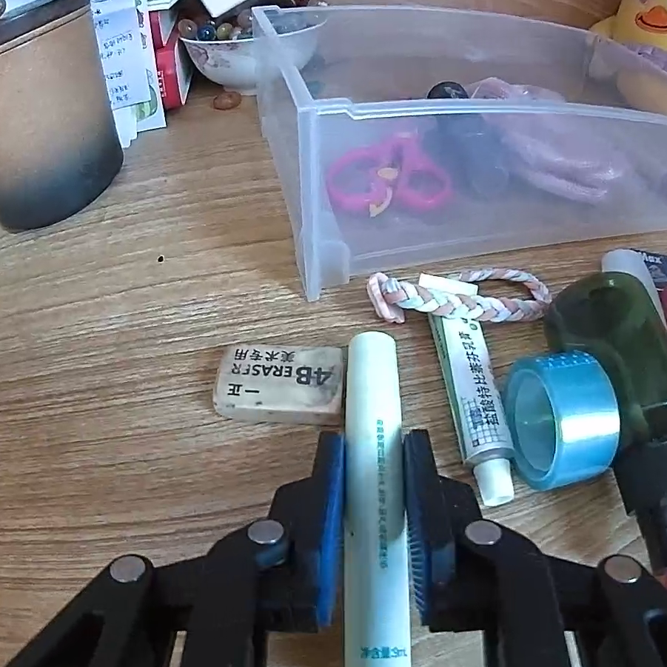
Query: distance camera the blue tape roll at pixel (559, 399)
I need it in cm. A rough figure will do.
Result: 11 cm
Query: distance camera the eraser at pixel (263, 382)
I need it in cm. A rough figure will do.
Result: 14 cm
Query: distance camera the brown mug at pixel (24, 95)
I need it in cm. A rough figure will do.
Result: 14 cm
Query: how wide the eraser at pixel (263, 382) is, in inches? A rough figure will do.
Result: 1 in
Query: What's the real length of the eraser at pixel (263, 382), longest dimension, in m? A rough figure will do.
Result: 0.04 m
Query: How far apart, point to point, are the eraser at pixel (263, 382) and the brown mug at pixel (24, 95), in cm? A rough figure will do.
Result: 17 cm
